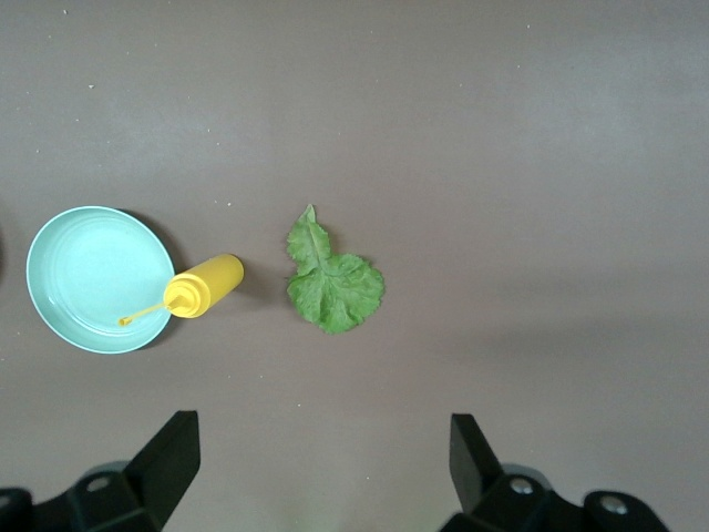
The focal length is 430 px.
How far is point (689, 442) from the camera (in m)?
0.599
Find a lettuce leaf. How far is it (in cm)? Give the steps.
Pixel: (329, 278)
Endpoints: (287, 241), (365, 318)
Size in the image = √((365 - 287)² + (318 - 241)²) = 110 px
Physical size ≈ 14.6 cm
Distance = focal length × physical size / size in the image = 430 × 14.6 / 110 = 57.1 cm
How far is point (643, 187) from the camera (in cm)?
53.7
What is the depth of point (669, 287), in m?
0.559
